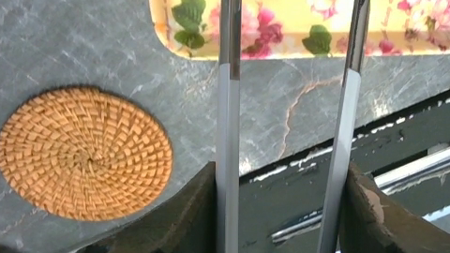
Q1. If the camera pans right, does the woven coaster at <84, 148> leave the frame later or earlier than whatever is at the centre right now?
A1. earlier

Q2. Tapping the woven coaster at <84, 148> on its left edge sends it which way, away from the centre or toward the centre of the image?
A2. toward the centre

